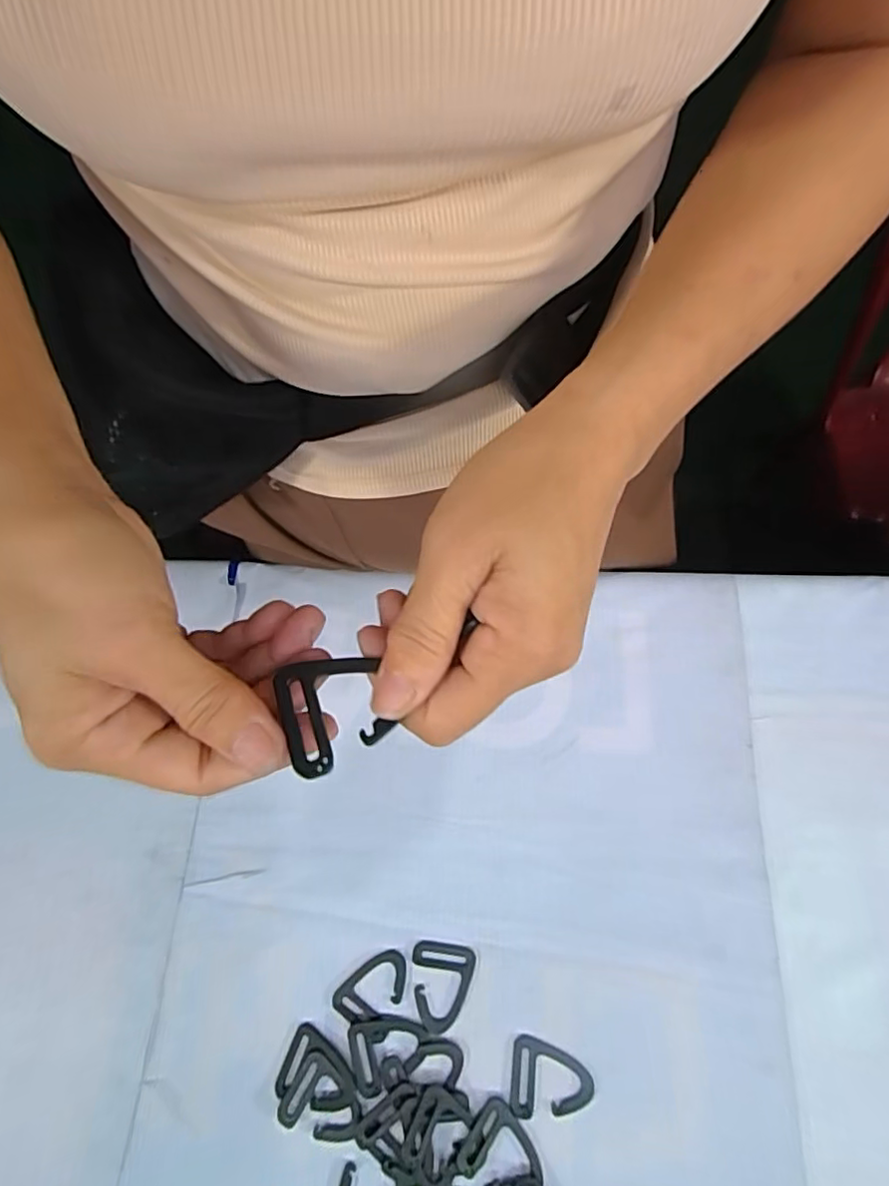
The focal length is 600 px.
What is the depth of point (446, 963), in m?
0.342
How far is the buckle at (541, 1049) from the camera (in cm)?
32.5
